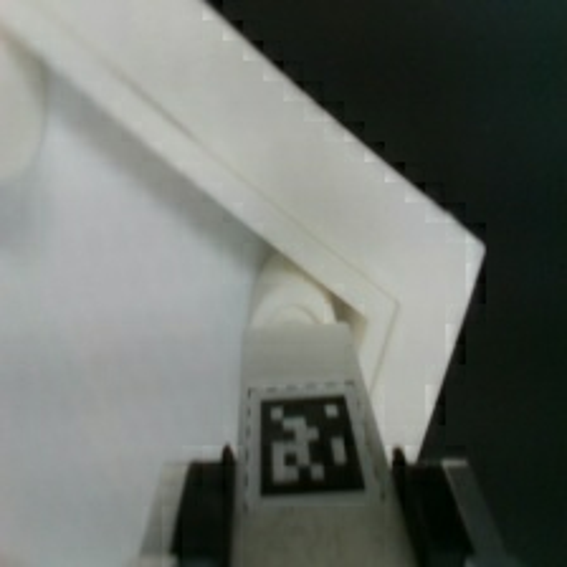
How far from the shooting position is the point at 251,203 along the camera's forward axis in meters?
0.123

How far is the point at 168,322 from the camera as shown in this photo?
0.511ft

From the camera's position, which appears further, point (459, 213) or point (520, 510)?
point (520, 510)

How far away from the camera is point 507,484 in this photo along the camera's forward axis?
0.566 ft

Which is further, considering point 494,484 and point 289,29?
point 494,484

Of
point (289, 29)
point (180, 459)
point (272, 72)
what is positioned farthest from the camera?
point (180, 459)

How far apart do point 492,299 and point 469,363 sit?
0.055 ft

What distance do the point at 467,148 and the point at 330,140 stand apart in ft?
0.199

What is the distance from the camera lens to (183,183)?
147mm

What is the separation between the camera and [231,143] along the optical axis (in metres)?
0.120

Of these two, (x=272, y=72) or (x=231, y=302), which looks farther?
(x=231, y=302)

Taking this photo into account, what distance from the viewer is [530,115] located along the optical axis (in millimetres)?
147

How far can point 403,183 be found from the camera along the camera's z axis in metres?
0.124

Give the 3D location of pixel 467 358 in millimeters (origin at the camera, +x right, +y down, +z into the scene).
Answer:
(73, 18, 163)

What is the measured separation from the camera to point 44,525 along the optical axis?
0.170 metres

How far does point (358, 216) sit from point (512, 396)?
90mm

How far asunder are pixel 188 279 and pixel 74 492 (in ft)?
0.238

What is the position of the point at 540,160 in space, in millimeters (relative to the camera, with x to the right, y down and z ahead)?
(95, -25, 150)

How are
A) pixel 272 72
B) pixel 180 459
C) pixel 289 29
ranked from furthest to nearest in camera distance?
pixel 180 459, pixel 289 29, pixel 272 72

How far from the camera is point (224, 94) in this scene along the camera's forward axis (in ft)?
0.387

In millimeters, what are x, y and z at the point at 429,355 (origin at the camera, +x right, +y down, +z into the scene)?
(47, 14, 133)

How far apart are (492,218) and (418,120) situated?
3.7 cm

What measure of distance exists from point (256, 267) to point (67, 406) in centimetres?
8.3
